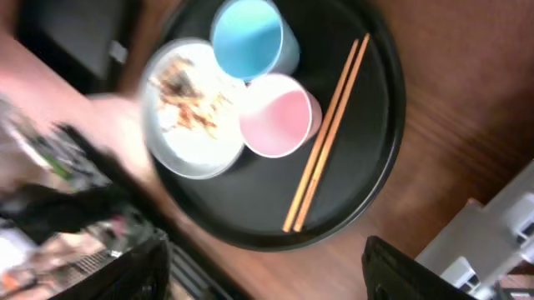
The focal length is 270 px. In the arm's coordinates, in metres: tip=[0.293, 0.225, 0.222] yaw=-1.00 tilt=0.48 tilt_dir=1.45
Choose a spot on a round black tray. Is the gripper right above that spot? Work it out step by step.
Round black tray: at (236, 203)
Where the gripper would land: (342, 154)
Error right in the image ≈ -0.143 m
Error up in the image ≈ -0.080 m
Image right, in the arm's axes = (cos(yaw), sin(yaw)) = (cos(-1.00), sin(-1.00)) = (0.540, -0.841)
Image up, in the arm's axes = (-sin(yaw), cos(yaw)) = (0.841, 0.540)
Move = error right · image right + error up · image up = -0.143 · (0.540, -0.841) + (-0.080) · (0.841, 0.540) = (-0.144, 0.077) m
Goal = tip + move = (0.293, 0.225) + (-0.144, 0.077) = (0.149, 0.302) m
Length of the move = √((-0.144)² + 0.077²) = 0.163 m
Lined up (within 0.02 m)? 0.163 ≥ 0.02, so no
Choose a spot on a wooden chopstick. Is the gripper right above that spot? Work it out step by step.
Wooden chopstick: at (323, 157)
Where the gripper would land: (342, 154)
Error right in the image ≈ -0.022 m
Error up in the image ≈ -0.006 m
Image right, in the arm's axes = (cos(yaw), sin(yaw)) = (cos(-1.00), sin(-1.00)) = (0.540, -0.841)
Image up, in the arm's axes = (-sin(yaw), cos(yaw)) = (0.841, 0.540)
Move = error right · image right + error up · image up = -0.022 · (0.540, -0.841) + (-0.006) · (0.841, 0.540) = (-0.017, 0.015) m
Goal = tip + move = (0.293, 0.225) + (-0.017, 0.015) = (0.276, 0.240) m
Length of the move = √((-0.017)² + 0.015²) = 0.023 m
Lined up (within 0.02 m)? 0.023 ≥ 0.02, so no
